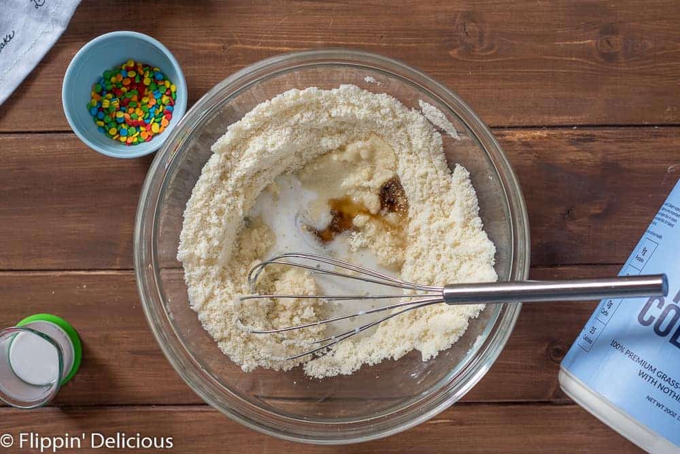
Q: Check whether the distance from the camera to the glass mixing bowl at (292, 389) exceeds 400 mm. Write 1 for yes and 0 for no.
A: 1
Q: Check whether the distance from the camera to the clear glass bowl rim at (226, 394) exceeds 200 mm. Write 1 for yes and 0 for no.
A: 1
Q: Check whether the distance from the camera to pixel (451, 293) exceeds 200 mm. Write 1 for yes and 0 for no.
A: 1
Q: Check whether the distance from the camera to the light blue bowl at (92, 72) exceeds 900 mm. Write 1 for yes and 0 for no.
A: 0
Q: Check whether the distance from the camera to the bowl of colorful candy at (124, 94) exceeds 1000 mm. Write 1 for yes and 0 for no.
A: 0
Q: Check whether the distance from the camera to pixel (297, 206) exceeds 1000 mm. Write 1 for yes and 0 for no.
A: 0
